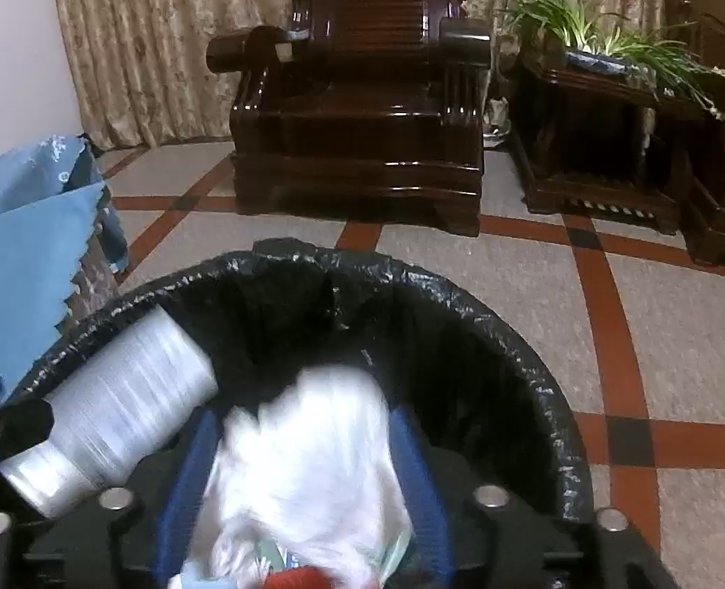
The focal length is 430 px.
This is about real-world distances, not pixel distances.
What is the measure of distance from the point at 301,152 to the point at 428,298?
3.611 feet

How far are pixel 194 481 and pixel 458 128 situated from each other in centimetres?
117.1

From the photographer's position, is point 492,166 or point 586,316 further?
point 492,166

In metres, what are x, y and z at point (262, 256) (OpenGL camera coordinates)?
(-0.069, 0.027, -0.294)

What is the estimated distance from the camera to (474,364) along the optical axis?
249mm

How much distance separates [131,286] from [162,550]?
1279mm

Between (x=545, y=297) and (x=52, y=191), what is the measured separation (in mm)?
1261

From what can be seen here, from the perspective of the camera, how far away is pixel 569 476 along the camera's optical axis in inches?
6.67

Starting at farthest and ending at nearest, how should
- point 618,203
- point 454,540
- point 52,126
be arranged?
point 52,126 > point 618,203 > point 454,540

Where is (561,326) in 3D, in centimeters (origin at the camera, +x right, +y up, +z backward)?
(48.6, -7.4, -96.8)

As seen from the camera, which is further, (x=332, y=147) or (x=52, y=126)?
(x=52, y=126)

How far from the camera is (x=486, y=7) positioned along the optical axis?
4.662 feet

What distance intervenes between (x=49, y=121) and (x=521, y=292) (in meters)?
2.563

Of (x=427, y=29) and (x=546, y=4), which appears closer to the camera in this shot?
(x=546, y=4)

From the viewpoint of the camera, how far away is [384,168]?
121.6 centimetres

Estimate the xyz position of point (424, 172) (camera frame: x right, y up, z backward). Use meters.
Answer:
(0.184, 0.347, -1.196)

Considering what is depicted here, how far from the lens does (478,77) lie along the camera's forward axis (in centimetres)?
105.2

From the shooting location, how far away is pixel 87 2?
5.404 ft

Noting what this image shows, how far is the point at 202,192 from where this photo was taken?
1608 millimetres

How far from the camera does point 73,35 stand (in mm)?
1789

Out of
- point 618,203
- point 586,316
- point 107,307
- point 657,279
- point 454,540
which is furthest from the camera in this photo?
point 618,203

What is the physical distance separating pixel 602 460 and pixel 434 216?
2.964 feet

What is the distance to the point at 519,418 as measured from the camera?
21.7 centimetres
